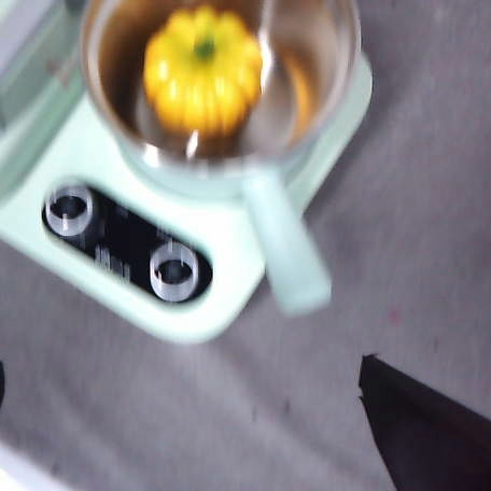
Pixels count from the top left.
**What direction, left or right, puts the gripper in line with the pumpkin?**
right

**How far forward is the pumpkin, measured from the fingertips along where the gripper points?**
about 22.3 centimeters

